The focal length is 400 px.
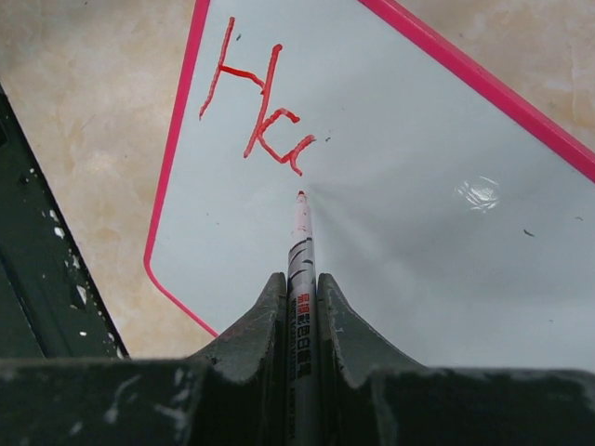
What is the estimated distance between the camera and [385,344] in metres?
0.082

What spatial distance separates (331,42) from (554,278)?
0.418ft

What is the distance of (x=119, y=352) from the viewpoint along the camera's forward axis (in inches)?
14.59

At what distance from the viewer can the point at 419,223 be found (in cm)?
17.4

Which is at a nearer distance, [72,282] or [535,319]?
[535,319]

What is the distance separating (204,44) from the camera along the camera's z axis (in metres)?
0.183

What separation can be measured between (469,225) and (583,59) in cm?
29.3

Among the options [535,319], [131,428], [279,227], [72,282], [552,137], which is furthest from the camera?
[72,282]

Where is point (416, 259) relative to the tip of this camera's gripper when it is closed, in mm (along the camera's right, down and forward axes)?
(53, -4, 37)

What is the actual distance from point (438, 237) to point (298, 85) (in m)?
0.088

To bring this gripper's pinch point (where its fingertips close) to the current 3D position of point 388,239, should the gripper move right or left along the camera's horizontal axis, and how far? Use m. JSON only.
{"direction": "right", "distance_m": 0.039}

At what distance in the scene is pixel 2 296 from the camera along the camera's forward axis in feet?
1.234

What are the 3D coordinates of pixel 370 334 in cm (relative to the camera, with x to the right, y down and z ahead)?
(1.6, 2.5, 8.8)

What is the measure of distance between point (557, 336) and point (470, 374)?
0.560 feet

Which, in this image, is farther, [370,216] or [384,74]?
[370,216]

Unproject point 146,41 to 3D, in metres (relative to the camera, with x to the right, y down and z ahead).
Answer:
(-0.140, -0.168, 0.379)

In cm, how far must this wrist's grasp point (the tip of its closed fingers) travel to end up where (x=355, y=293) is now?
8.0

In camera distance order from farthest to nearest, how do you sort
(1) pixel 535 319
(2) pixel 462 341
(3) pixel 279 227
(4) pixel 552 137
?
(3) pixel 279 227 > (2) pixel 462 341 > (1) pixel 535 319 > (4) pixel 552 137

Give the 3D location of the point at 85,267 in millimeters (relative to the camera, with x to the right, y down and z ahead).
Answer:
(-194, 41, 377)

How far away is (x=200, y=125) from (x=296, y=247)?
0.327 ft

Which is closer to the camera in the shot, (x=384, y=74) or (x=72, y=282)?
(x=384, y=74)

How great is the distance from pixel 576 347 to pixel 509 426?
0.174 m

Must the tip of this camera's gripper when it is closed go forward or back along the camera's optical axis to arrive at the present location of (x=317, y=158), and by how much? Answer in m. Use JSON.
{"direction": "forward", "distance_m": 0.035}

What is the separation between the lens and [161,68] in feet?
1.234

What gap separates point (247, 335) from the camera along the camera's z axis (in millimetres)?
87

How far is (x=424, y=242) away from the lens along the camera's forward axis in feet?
0.585

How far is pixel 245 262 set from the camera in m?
0.258
